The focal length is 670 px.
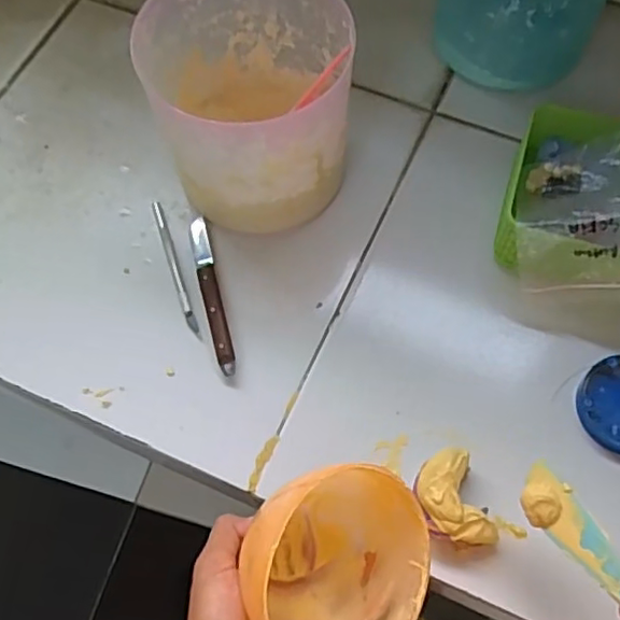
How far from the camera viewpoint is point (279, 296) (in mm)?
576

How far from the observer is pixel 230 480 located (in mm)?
512

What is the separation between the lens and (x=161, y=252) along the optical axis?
0.597 m

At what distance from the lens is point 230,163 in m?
0.507

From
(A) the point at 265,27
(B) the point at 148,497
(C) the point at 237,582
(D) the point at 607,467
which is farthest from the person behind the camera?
(B) the point at 148,497

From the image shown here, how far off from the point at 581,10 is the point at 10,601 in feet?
4.581

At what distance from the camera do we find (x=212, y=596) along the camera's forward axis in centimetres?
37.5

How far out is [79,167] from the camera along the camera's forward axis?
645 mm

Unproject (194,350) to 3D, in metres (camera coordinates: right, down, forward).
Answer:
(-0.095, 0.034, 0.556)

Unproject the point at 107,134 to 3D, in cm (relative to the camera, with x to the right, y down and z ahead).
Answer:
(-19.7, -17.1, 66.5)

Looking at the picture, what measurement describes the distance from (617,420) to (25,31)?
681 millimetres

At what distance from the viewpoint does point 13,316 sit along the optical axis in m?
0.576

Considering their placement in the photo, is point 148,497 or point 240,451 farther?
point 148,497

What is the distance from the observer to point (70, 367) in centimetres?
56.0

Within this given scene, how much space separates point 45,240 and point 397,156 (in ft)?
1.084

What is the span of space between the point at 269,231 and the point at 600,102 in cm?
40.2

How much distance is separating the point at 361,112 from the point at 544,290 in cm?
26.3

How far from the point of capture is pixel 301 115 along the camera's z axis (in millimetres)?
480

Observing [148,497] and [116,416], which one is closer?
[116,416]

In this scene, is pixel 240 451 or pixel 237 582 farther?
pixel 240 451

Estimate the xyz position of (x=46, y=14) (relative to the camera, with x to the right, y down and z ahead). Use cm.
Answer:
(-27.6, -31.0, 72.5)

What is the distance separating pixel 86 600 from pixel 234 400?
1.059 metres

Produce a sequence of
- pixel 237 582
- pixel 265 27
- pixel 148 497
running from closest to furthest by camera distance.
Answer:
pixel 237 582 < pixel 265 27 < pixel 148 497
